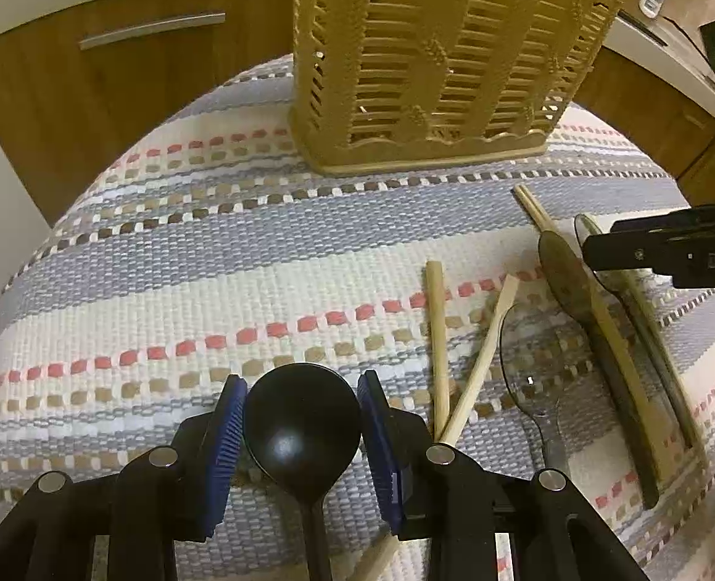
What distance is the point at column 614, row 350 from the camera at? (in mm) It's roughly 175 mm from the lens.
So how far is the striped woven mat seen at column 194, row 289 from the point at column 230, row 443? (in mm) Roughly 87 mm in a straight line.
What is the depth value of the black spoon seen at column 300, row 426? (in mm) Around 106 mm.
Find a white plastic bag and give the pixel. This photo doesn't show any white plastic bag.
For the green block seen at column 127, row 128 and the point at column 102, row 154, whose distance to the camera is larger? I can't answer that: there isn't a green block in the photo.
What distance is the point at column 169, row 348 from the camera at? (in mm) I'd estimate 142 mm.
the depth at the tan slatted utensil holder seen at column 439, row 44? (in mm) The depth is 141 mm.
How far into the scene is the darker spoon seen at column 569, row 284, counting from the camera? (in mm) The camera is 189 mm from the darker spoon seen at column 569, row 284.
